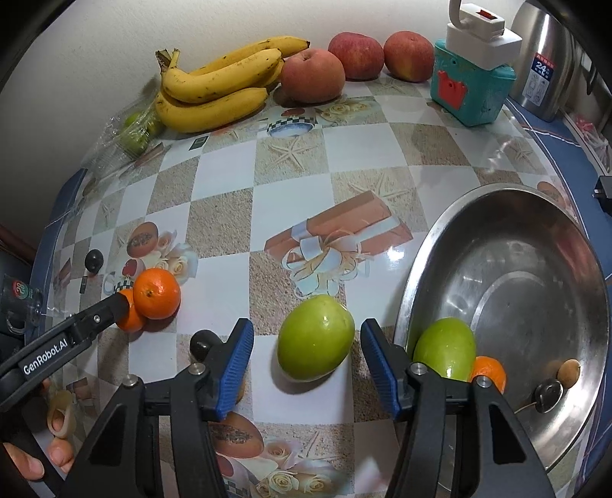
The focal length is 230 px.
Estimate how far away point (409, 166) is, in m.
0.171
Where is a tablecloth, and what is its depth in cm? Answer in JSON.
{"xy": [226, 218], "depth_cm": 18.7}
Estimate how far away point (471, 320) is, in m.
0.126
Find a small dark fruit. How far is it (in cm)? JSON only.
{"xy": [202, 345], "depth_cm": 13.3}
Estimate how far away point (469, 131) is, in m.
0.177
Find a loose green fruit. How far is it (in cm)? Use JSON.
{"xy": [316, 337], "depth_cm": 11.1}
